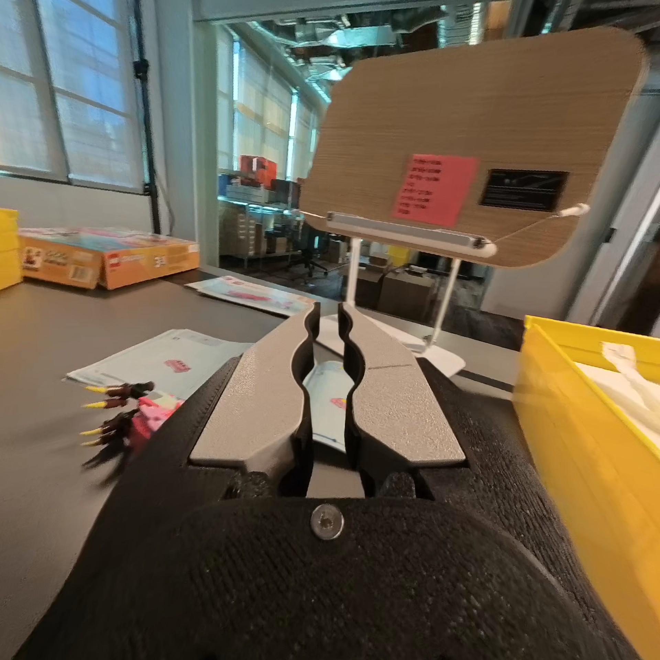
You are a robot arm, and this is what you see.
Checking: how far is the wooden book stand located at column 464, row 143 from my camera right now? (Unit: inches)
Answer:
13 in
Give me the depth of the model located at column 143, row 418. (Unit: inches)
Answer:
7 in
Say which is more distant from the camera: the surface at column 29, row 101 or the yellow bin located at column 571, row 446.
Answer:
the surface at column 29, row 101
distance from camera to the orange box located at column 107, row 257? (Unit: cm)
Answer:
42 cm
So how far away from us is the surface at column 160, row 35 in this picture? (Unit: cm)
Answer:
271 cm
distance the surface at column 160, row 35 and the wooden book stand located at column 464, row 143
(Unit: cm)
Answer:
402 cm
